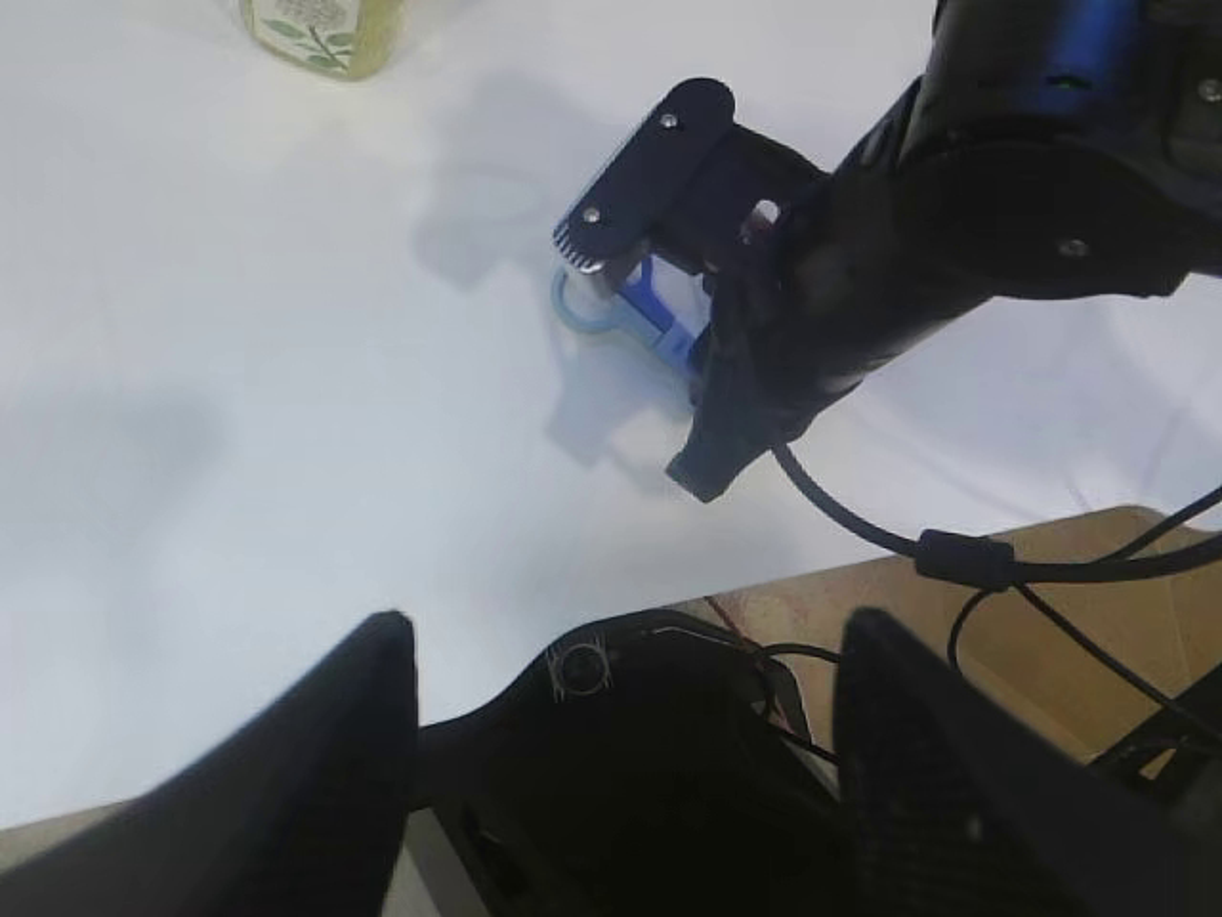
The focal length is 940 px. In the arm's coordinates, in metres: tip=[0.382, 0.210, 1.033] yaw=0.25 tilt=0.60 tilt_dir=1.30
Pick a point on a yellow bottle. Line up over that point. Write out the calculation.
Yellow bottle: at (340, 39)
Where the gripper would land: (400, 593)
Gap right in the picture ≈ -0.034 m
Gap up in the picture ≈ 0.213 m
Picture right, in the arm's axes = (cos(yaw), sin(yaw)) = (cos(0.25), sin(0.25)) = (0.969, 0.247)
Picture up, in the arm's axes = (-sin(yaw), cos(yaw)) = (-0.247, 0.969)
Move = gap right * picture right + gap up * picture up = -0.034 * (0.969, 0.247) + 0.213 * (-0.247, 0.969) = (-0.086, 0.198) m
New position = tip + move = (0.382, 0.210) + (-0.086, 0.198) = (0.296, 0.408) m
Distance to move = sqrt((-0.086)^2 + 0.198^2) = 0.216 m
Lined up before the move (within 0.02 m)? 0.216 >= 0.02, so no
